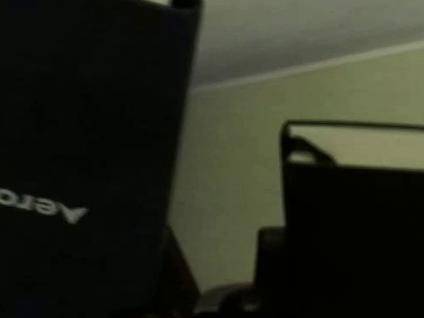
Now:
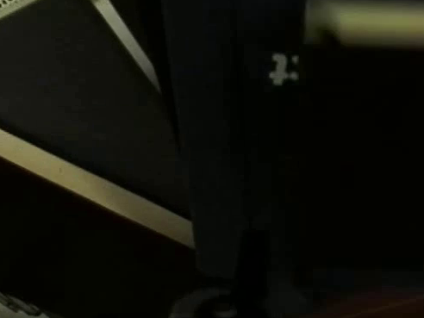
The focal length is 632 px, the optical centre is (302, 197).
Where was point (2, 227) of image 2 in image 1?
out of view
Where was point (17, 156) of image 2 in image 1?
out of view
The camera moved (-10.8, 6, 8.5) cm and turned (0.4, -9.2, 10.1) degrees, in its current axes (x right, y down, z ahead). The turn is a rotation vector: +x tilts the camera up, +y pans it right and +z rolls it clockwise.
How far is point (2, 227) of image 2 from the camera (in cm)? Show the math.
Match in image 1: out of view, so can't triangulate
Depth: about 28.9 cm
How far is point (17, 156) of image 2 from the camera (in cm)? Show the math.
Match in image 1: out of view, so can't triangulate
Depth: about 26.8 cm
